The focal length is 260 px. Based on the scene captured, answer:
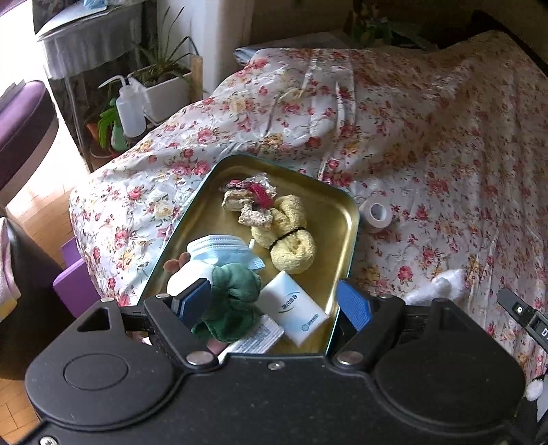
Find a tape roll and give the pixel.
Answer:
(376,212)

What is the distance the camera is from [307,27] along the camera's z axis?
1.518 feet

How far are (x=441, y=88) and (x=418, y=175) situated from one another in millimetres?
286

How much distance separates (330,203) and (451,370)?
0.32 metres

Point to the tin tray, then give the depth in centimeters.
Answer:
[346,209], 34.6 centimeters

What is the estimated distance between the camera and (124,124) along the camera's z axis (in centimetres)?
50.0

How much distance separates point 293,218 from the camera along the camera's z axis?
290 millimetres

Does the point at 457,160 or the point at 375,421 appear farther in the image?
the point at 457,160

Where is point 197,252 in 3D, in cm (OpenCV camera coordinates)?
(-8.3, 3.1, 25.8)

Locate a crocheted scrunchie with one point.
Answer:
(246,202)

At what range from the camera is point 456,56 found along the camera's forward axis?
0.55 meters

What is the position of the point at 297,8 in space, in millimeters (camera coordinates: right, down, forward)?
(44, -459, 402)

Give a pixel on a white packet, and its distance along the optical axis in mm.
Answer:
(294, 315), 257 mm

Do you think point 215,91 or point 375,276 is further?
point 215,91

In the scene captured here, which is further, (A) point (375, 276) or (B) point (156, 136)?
(B) point (156, 136)

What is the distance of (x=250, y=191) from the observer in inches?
11.87

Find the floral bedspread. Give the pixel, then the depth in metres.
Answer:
[428, 137], 0.435 metres

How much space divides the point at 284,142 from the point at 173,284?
0.25 metres

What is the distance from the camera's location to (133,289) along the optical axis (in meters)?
0.27

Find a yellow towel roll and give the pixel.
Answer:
(291, 240)

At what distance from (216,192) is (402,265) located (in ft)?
0.94

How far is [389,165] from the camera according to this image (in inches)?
16.00

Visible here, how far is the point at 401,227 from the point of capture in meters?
0.36
